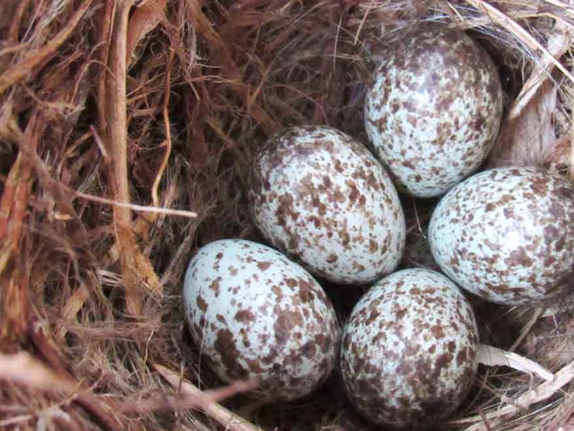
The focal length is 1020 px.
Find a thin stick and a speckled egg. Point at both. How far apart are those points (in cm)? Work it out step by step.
Thin stick: at (137, 207), depth ~ 10.4 cm
Speckled egg: at (432, 109), depth ~ 12.1 cm
Difference across the image ~ 3.3 cm
Depth difference = 12.1 - 10.4 = 1.7 cm
Straight-line distance = sqrt(difference across the image**2 + depth difference**2) = sqrt(3.3**2 + 1.7**2) = 3.7 cm
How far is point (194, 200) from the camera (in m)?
0.123
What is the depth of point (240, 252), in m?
0.117
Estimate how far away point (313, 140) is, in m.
0.120
